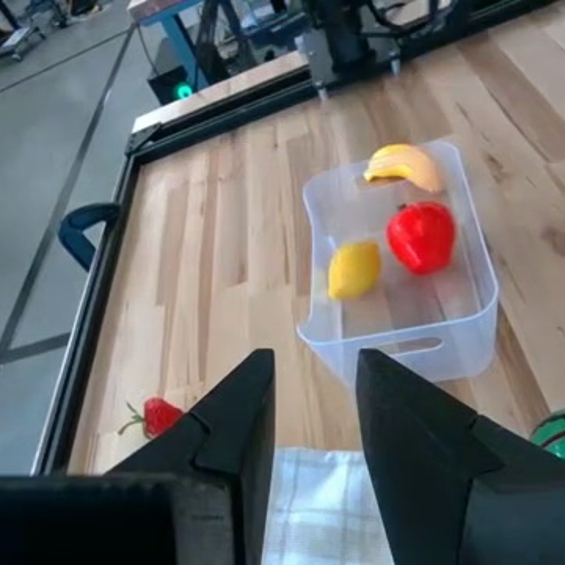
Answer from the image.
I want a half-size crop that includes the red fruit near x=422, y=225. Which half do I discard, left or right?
Left
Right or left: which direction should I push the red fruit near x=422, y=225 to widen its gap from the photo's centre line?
Right
